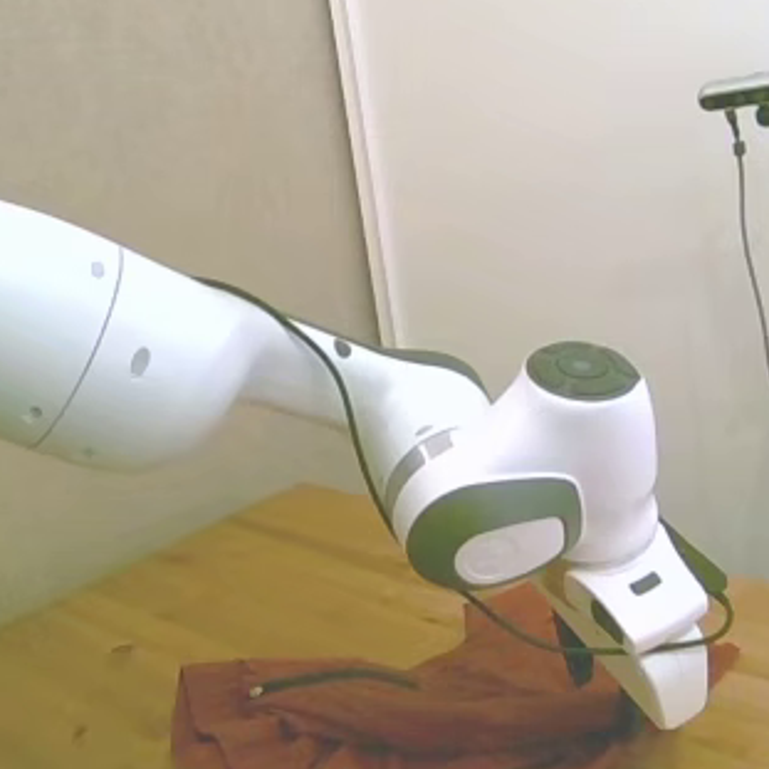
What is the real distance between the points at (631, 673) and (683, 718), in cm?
4.4
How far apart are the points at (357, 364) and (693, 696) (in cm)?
31.1
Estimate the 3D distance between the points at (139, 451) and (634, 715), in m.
0.436
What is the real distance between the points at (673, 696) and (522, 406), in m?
0.223
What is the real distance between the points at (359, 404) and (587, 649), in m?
0.306
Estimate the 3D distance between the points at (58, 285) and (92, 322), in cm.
2.1
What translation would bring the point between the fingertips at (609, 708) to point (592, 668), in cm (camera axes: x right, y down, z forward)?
-1.1, -2.5, 2.2
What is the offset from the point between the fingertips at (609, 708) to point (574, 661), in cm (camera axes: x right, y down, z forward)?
-2.7, -3.7, 0.5
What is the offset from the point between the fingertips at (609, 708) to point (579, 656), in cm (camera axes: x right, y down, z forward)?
-2.3, -4.1, 0.5
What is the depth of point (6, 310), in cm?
41.0
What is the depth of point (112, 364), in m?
0.431
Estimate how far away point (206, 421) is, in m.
0.473
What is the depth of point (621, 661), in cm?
67.2
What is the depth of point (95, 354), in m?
0.439
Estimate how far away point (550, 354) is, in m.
0.593
